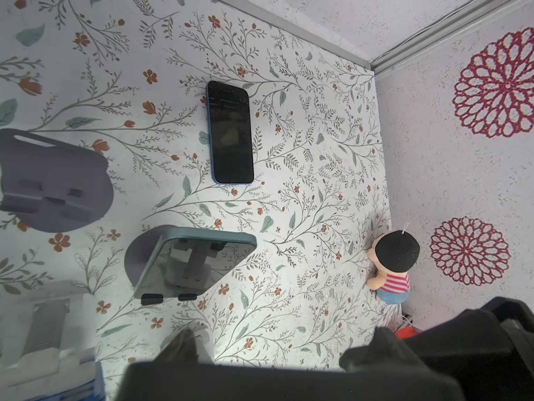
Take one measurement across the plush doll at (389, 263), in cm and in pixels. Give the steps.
True size ~ 17.2 cm
Opposite edges: (381, 300), (398, 230)
Size in the image = sqrt((398 - 381)**2 + (300 - 230)**2) = 72 px
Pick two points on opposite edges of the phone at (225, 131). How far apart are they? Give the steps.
True size ~ 6.8 cm
Opposite edges: (209, 133), (250, 130)
Size in the image = sqrt((250 - 209)**2 + (133 - 130)**2) = 41 px
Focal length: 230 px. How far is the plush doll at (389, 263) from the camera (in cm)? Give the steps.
Depth = focal length * true size / size in the image = 230 * 17.2 / 72 = 54.9 cm
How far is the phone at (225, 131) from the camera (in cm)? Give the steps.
Depth = focal length * true size / size in the image = 230 * 6.8 / 41 = 38.1 cm
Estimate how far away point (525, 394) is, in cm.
10.4
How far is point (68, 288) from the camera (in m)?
0.25
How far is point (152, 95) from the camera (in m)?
0.31
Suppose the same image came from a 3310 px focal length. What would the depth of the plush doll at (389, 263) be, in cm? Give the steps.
Depth = focal length * true size / size in the image = 3310 * 17.2 / 72 = 790.7 cm
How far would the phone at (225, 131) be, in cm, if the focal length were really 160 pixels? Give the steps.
Depth = focal length * true size / size in the image = 160 * 6.8 / 41 = 26.5 cm
